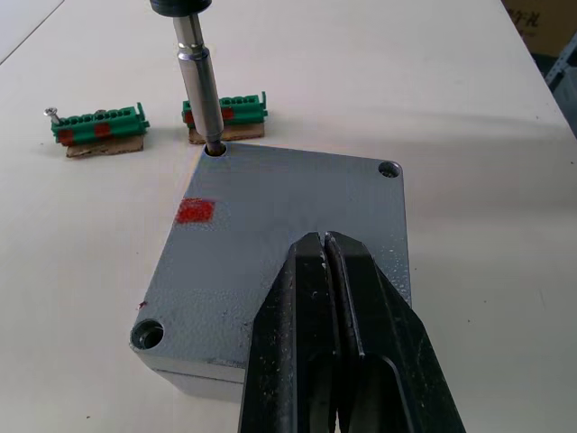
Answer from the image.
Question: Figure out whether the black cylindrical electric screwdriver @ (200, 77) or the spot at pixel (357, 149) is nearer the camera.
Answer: the black cylindrical electric screwdriver @ (200, 77)

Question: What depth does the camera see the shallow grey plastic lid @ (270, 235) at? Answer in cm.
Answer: 10.7 cm

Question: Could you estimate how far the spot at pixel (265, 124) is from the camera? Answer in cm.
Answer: 23.0 cm

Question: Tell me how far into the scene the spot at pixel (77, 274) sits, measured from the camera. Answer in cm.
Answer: 16.4 cm

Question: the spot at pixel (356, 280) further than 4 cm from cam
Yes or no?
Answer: yes

